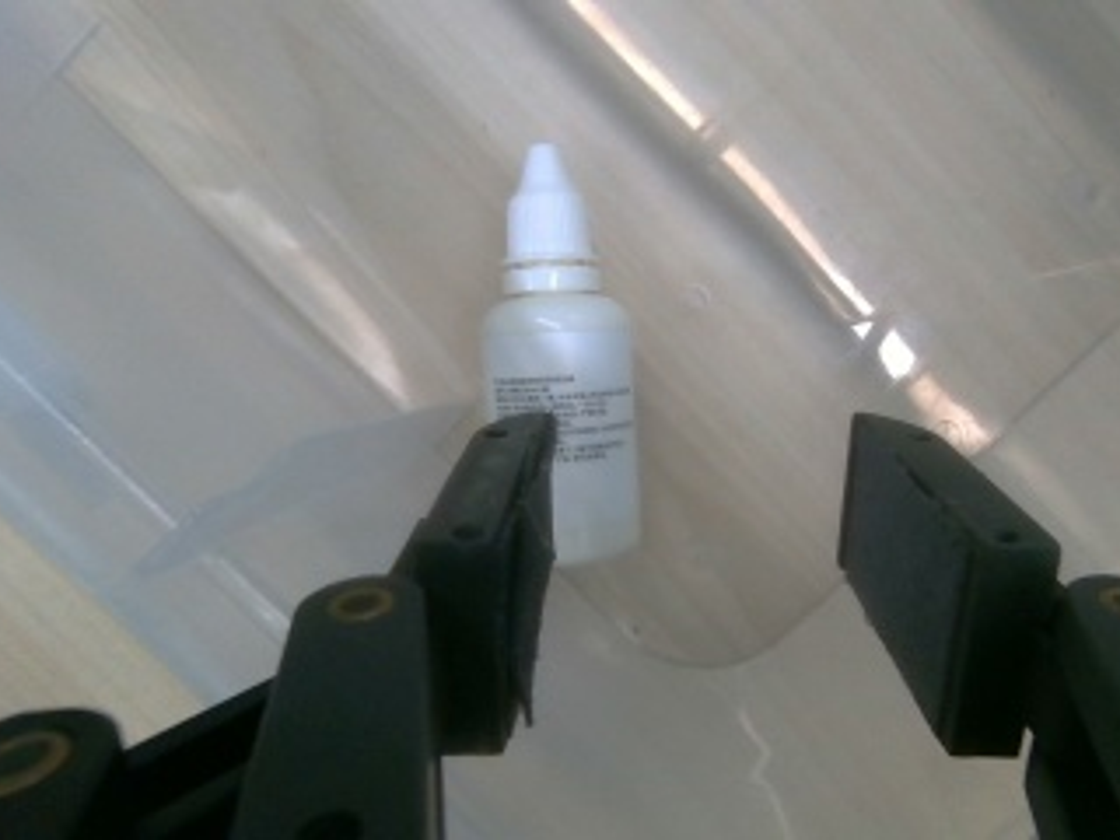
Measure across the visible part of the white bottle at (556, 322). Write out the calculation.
Real size ≈ 8.4 cm
Edges: (548, 144), (567, 560)
Apparent size = sqrt((567 - 548)^2 + (560 - 144)^2) = 416 px
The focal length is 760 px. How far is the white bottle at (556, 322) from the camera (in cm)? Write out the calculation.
Distance = focal length * real size / apparent size = 760 * 8.4 / 416 = 15.3 cm
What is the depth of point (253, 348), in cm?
18.1
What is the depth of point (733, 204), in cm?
17.5
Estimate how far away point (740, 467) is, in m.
0.181
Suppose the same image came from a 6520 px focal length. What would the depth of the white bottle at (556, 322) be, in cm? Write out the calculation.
Distance = focal length * real size / apparent size = 6520 * 8.4 / 416 = 131.7 cm
